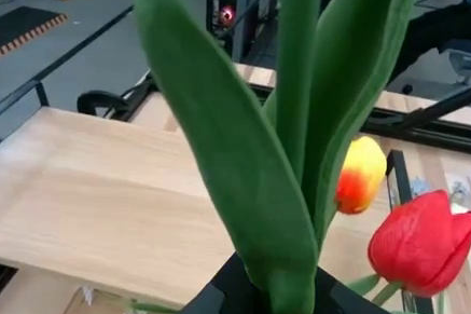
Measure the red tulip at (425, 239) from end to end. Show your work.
True size ~ 3.9 cm
Edges: (396, 280), (451, 205)
Apparent size = sqrt((451 - 396)**2 + (280 - 205)**2) = 93 px
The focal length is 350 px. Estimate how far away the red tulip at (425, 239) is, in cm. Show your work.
Depth = focal length * true size / apparent size = 350 * 3.9 / 93 = 14.7 cm
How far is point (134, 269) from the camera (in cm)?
26.8
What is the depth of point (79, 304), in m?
0.394
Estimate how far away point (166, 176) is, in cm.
34.4
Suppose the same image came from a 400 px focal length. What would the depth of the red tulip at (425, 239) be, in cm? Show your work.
Depth = focal length * true size / apparent size = 400 * 3.9 / 93 = 16.8 cm
